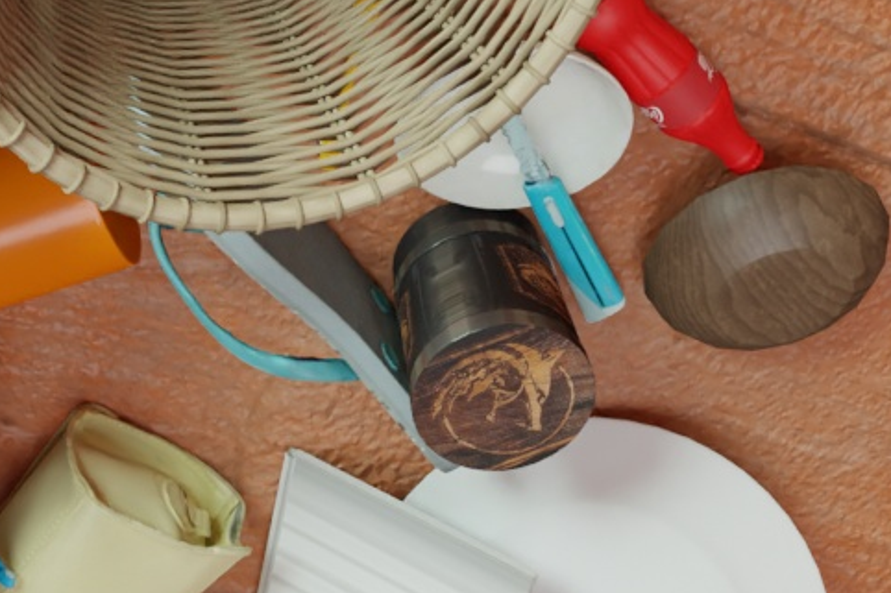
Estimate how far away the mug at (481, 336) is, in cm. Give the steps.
Edge pixels: (493, 211), (493, 470)
Physical size parallel to the image plane ≈ 12.0 cm
Apparent size = 470 - 211 = 259 px
Focal length ≈ 1700 px
Distance = focal length × physical size / apparent size = 1700 × 12.0 / 259 = 78.8 cm
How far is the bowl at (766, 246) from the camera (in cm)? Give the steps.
Edge pixels: (642, 261), (885, 260)
Physical size parallel to the image plane ≈ 11.4 cm
Apparent size = √((885 - 642)² + (261 - 260)²) = 243 px
Distance = focal length × physical size / apparent size = 1700 × 11.4 / 243 = 79.8 cm
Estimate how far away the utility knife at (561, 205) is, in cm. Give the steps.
Edge pixels: (509, 120), (610, 316)
Physical size parallel to the image plane ≈ 10.0 cm
Apparent size = √((610 - 509)² + (316 - 120)²) = 220 px
Distance = focal length × physical size / apparent size = 1700 × 10.0 / 220 = 77.3 cm
